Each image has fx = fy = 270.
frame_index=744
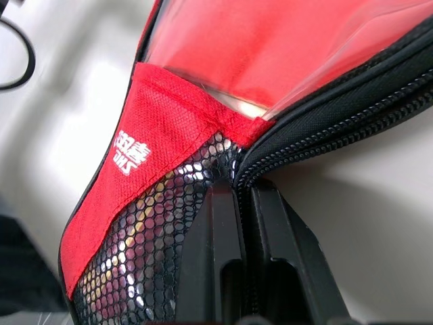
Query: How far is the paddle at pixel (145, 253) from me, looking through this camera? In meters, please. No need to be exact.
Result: 0.10 metres
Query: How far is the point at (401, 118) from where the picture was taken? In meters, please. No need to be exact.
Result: 0.07 metres
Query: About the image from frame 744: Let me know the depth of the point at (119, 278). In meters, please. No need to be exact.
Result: 0.11 metres
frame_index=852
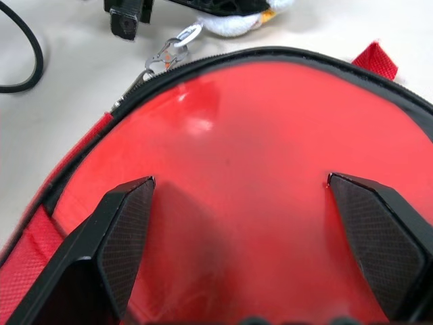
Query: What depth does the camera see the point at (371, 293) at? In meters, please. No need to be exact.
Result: 0.08 metres
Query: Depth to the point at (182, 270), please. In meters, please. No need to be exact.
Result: 0.09 metres
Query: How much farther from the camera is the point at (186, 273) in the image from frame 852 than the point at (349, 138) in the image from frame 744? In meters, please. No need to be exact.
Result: 0.02 metres
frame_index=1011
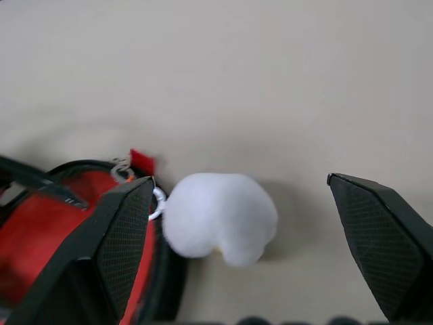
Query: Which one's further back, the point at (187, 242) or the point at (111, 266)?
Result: the point at (187, 242)
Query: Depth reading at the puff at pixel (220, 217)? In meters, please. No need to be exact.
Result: 0.13 metres
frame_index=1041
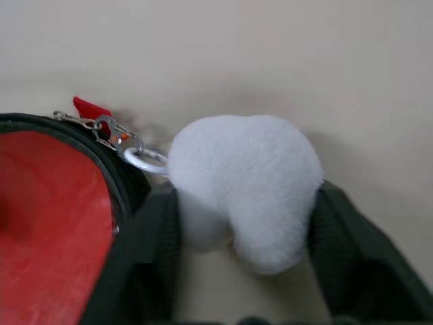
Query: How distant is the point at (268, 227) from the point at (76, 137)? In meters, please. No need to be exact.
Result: 0.09 metres
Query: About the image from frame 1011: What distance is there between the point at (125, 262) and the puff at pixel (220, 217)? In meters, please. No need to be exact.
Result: 0.06 metres
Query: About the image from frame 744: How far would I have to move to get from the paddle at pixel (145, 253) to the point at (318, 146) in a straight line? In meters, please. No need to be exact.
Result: 0.07 metres
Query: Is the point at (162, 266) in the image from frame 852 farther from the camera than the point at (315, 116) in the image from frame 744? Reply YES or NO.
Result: YES
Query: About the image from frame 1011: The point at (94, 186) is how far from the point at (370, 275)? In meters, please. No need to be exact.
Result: 0.18 metres
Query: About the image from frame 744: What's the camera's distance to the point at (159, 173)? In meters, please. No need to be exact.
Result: 0.11 metres
